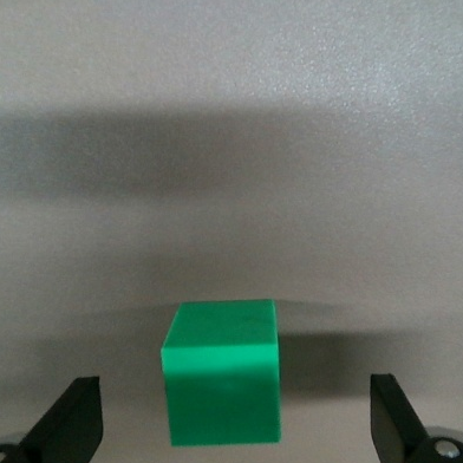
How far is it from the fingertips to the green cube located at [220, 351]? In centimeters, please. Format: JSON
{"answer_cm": 3.9}
